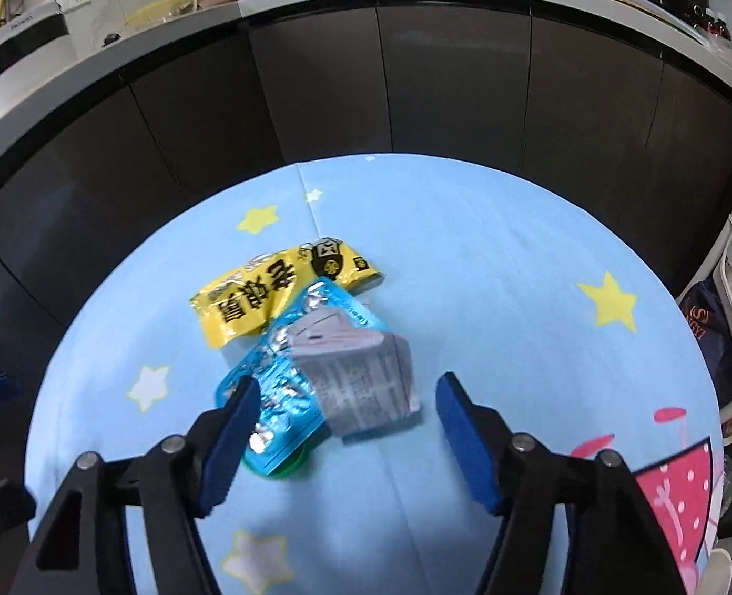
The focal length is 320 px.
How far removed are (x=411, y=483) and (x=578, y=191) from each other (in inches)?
30.06

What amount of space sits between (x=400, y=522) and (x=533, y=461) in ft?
0.298

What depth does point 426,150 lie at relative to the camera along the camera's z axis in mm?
689

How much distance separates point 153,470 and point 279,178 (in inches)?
12.11

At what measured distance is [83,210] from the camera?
342 mm

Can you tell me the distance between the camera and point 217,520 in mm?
128

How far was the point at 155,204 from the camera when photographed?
48.5 cm

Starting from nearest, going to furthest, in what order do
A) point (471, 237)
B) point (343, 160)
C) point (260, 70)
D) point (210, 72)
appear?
point (471, 237), point (343, 160), point (210, 72), point (260, 70)

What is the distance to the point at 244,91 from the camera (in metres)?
0.615

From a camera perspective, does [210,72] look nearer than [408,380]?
No

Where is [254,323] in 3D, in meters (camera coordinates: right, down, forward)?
(-0.066, 0.015, 0.184)

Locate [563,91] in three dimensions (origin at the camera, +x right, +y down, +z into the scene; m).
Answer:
(0.404, -0.410, 0.459)

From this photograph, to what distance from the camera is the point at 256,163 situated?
74.2cm

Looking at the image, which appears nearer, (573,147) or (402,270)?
(402,270)

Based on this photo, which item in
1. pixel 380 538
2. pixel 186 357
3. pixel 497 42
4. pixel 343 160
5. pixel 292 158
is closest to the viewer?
pixel 380 538

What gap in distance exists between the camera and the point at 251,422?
105 millimetres

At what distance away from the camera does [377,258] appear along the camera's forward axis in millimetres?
226

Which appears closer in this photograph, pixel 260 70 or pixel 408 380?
pixel 408 380

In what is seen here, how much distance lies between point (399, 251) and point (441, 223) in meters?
0.045

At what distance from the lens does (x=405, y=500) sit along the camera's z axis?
131mm

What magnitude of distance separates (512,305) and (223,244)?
0.765ft

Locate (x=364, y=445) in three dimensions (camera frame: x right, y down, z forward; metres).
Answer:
(0.000, 0.074, 0.150)

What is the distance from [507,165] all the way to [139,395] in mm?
768
